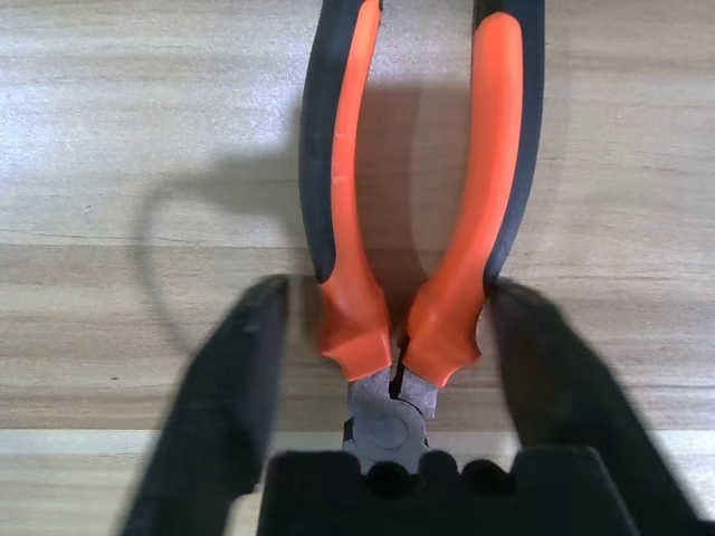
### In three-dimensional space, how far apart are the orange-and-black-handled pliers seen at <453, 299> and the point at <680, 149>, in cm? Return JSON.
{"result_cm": 8}

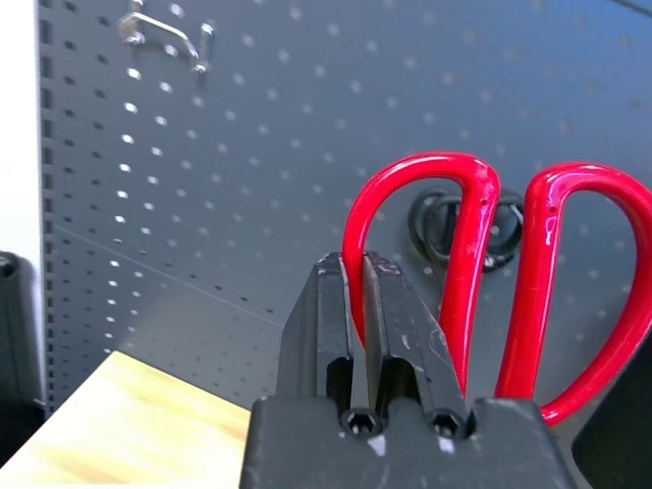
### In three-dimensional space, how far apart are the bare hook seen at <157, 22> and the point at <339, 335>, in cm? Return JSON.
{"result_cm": 25}

